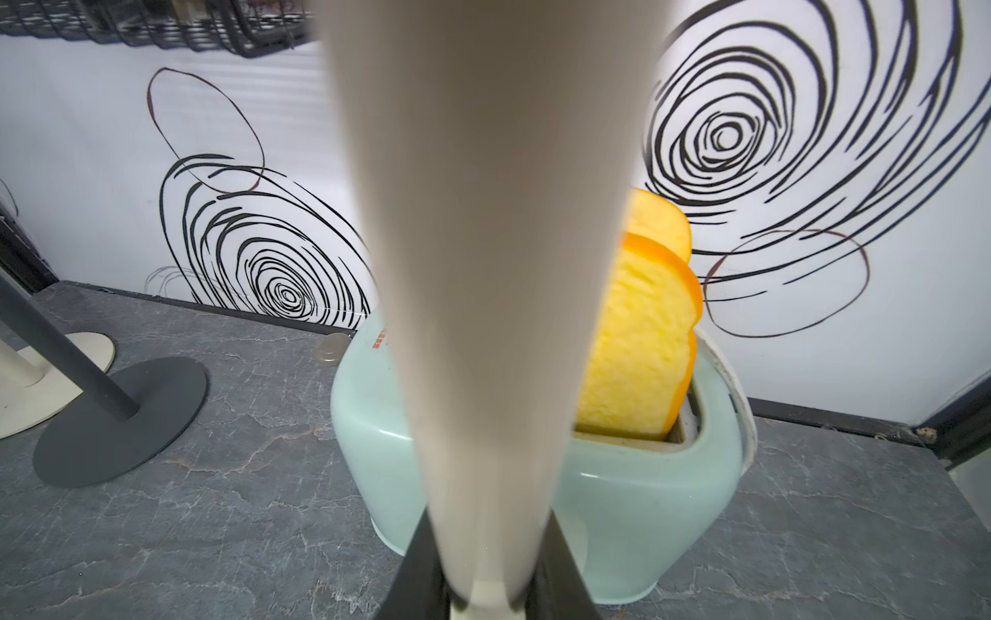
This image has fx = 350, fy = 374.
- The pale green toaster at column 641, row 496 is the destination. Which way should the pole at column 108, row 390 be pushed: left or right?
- right
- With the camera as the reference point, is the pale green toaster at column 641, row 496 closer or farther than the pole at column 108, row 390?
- closer
